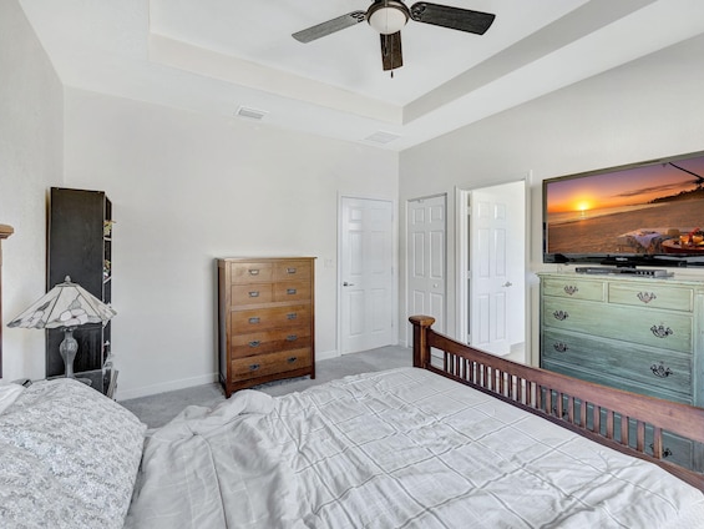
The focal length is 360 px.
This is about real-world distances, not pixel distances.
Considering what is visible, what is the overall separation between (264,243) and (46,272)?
5.99 ft

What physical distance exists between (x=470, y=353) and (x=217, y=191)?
9.50 feet

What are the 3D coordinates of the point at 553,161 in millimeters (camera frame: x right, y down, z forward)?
(1754, -893, 3049)

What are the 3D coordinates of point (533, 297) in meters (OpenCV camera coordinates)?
(1.66, 0.30, 3.20)

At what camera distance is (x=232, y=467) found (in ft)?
3.72

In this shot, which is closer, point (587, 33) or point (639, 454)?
point (639, 454)

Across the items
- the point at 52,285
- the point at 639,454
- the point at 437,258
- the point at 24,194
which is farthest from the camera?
the point at 437,258

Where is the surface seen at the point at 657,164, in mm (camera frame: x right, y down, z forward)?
(2019, -664, 2303)

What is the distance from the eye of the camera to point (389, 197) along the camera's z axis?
4.81 m

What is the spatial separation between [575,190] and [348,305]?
2.74 meters

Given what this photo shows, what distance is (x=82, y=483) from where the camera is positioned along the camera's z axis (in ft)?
2.73

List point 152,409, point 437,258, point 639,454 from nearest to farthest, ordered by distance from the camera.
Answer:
point 639,454 → point 152,409 → point 437,258

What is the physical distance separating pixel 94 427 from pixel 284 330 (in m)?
2.49

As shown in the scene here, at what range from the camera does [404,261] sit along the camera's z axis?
4849 millimetres

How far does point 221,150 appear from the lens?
3.64m

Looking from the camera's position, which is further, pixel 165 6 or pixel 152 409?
pixel 152 409

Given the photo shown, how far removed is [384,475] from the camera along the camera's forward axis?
109cm

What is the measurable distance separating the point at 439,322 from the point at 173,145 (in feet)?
11.2

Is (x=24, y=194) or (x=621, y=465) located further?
(x=24, y=194)

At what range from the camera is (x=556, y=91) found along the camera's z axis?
3004mm

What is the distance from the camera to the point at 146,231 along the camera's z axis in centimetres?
330

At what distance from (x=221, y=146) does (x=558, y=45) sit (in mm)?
3014

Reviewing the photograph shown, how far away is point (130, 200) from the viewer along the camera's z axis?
323cm
